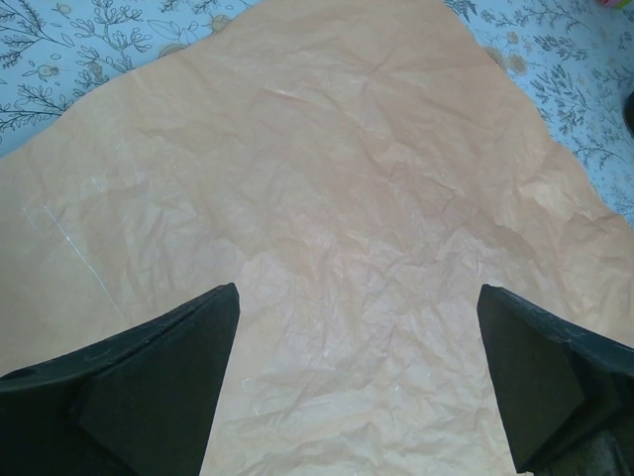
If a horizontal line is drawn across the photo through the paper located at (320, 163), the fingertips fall below it.
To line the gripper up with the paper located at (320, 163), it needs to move 3.8 cm to the left.
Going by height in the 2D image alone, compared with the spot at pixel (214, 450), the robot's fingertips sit higher.
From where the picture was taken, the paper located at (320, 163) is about 38.4 cm away.
